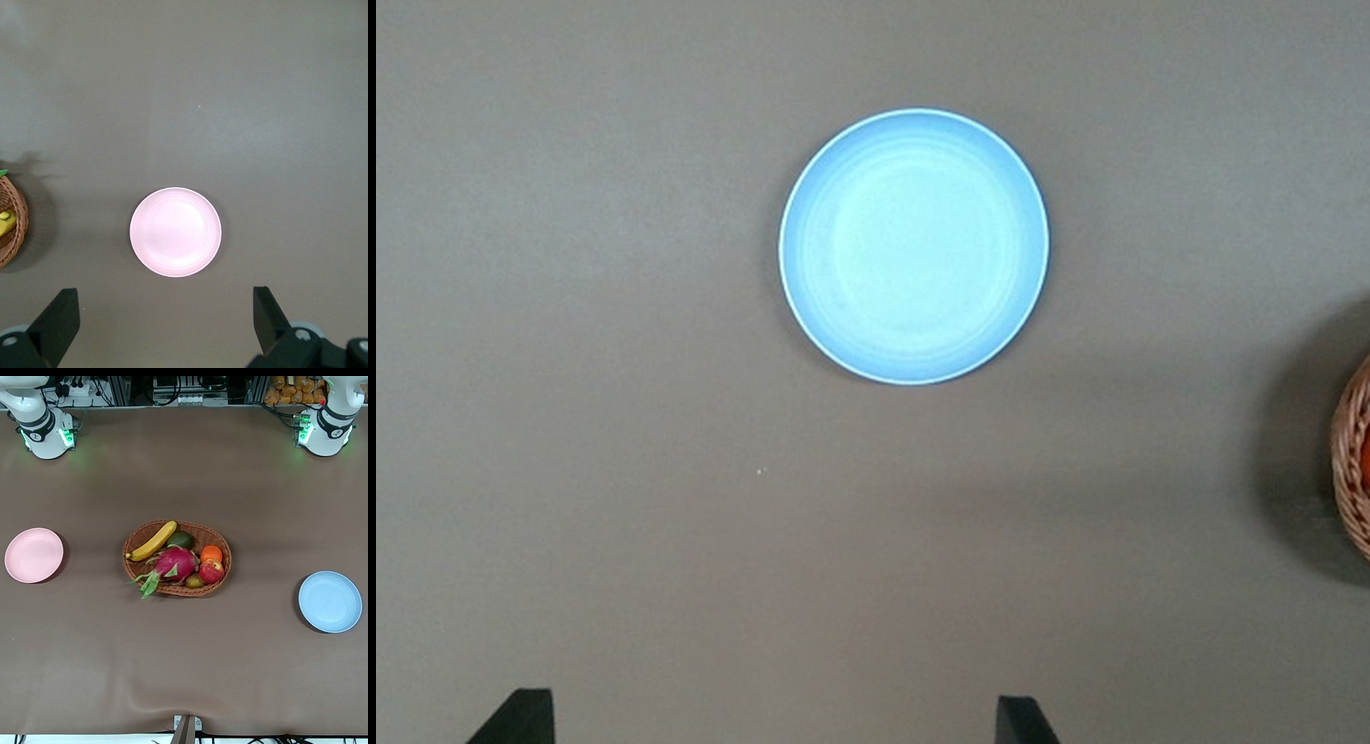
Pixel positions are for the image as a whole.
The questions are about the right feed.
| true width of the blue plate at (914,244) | 20.1 cm |
